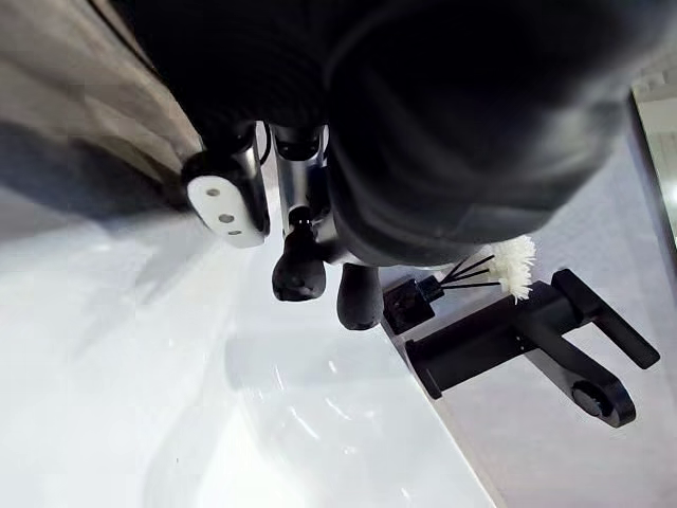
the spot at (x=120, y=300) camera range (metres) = 0.120
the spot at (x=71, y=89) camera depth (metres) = 0.103
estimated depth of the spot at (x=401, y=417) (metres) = 0.251
